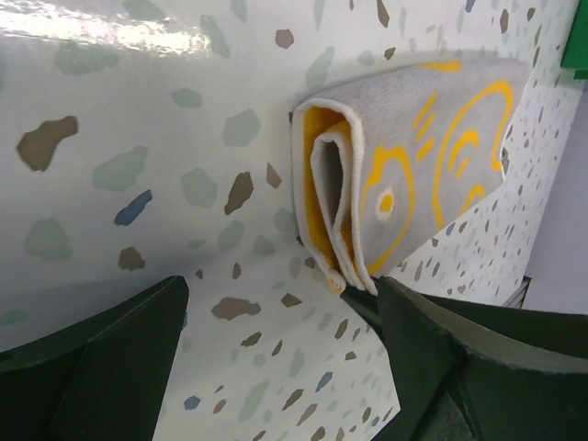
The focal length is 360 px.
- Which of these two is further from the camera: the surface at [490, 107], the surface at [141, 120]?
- The surface at [490, 107].
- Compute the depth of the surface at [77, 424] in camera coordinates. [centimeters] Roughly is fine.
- 7 centimetres.
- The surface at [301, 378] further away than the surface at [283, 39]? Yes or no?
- Yes.
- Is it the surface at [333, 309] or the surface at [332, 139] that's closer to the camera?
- The surface at [332, 139].
